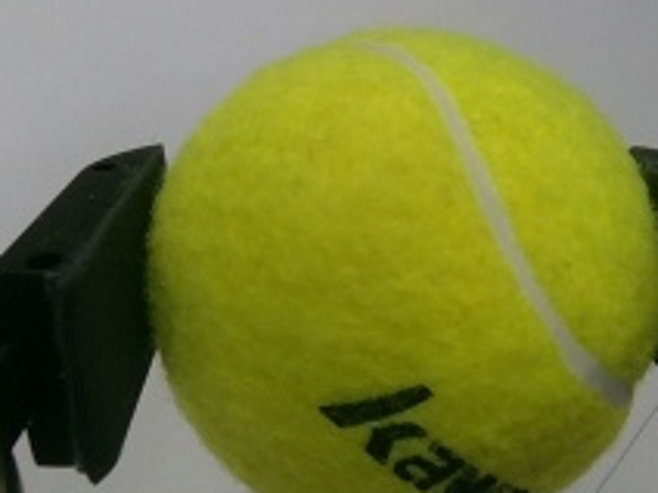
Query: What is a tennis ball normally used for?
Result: It is hit back and forth with rackets in a game of tennis.
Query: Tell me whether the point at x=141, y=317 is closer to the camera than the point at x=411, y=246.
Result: no
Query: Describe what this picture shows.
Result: A bright yellow-green ball with a pale curved seam and black lettering sits between two dark gripper fingers against a plain grey background.
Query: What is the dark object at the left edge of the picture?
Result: A black gripper finger
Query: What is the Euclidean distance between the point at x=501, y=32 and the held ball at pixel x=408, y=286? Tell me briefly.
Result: Just about 24.6 cm.
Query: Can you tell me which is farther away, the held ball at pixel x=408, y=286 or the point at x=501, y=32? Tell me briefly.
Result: It's the point at x=501, y=32.
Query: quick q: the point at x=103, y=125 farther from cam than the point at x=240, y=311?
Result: yes
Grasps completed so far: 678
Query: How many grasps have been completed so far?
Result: So far, 678 grasps have been completed.
